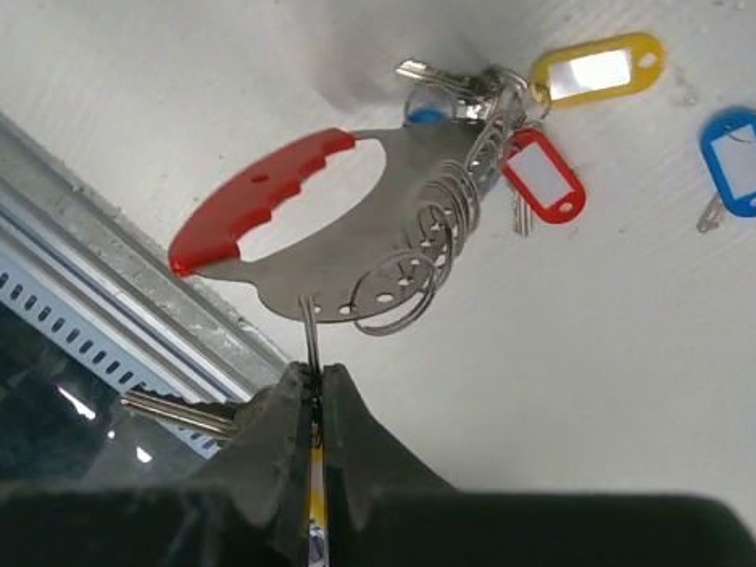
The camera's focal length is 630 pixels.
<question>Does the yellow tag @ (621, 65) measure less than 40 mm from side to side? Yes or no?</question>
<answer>yes</answer>
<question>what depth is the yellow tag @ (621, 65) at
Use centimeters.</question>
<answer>about 23.8 cm</answer>
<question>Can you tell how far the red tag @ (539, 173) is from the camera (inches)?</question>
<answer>about 10.6 in</answer>
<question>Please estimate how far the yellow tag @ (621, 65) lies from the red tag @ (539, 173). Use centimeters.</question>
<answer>about 5.2 cm</answer>
